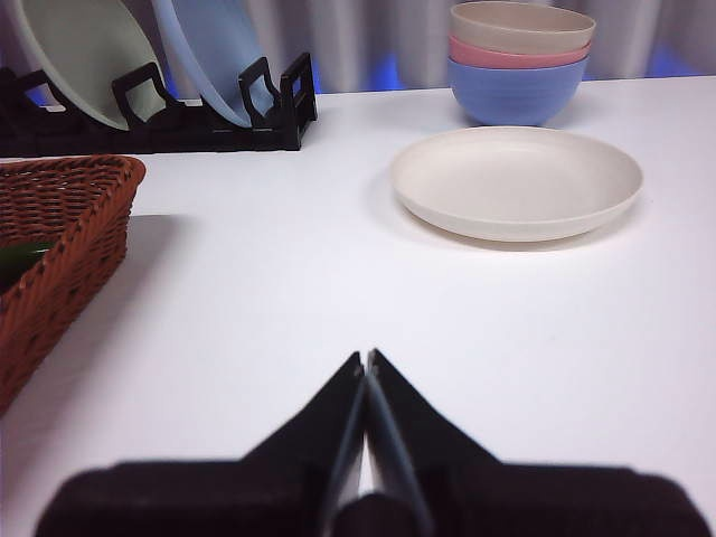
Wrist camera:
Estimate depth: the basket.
~10.5 inches.
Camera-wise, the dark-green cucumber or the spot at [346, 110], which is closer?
The dark-green cucumber.
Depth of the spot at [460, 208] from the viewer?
~16.6 inches.
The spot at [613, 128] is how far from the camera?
~22.3 inches.
